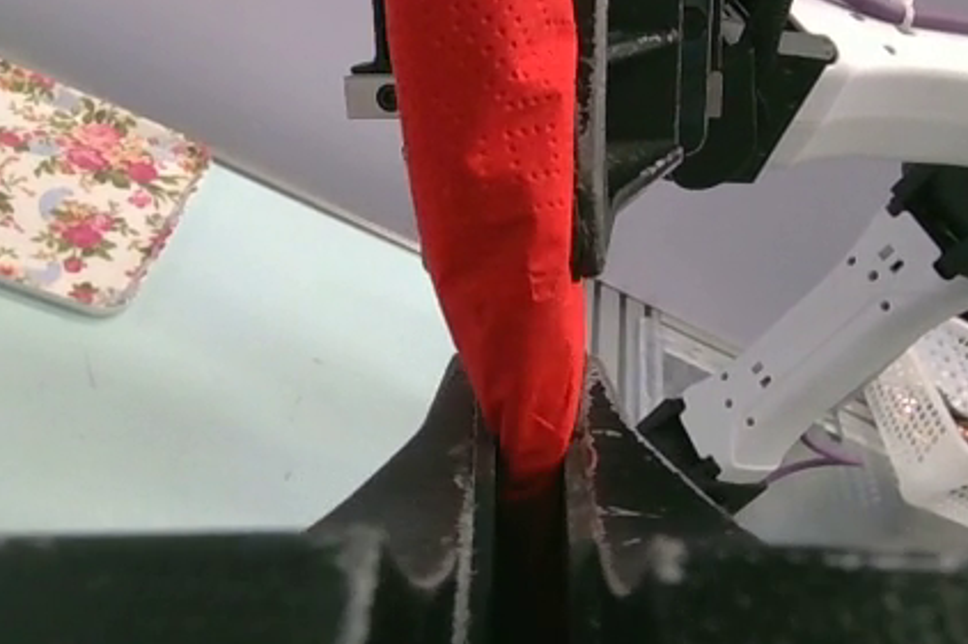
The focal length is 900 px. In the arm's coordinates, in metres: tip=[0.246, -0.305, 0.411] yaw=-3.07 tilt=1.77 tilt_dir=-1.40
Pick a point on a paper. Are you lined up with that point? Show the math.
Paper: pixel (480, 56)
Where the gripper would land, going straight down: below the image
Gap right in the image ≈ -0.035 m
Gap up in the image ≈ -0.024 m, ignoring height (the point only appears above the landing spot because of the viewpoint)
Image right, in the arm's axes = (cos(yaw), sin(yaw)) = (cos(-3.07), sin(-3.07)) = (-0.997, -0.072)
Image up, in the arm's axes = (-sin(yaw), cos(yaw)) = (0.072, -0.997)
Move = gap right * image right + gap up * image up = -0.035 * (-0.997, -0.072) + (-0.024) * (0.072, -0.997) = (0.033, 0.026) m
New position = tip + move = (0.246, -0.305) + (0.033, 0.026) = (0.279, -0.279) m
Distance to move = sqrt(0.033^2 + 0.026^2) = 0.042 m
Lined up (within 0.02 m)? 0.042 >= 0.02, so no
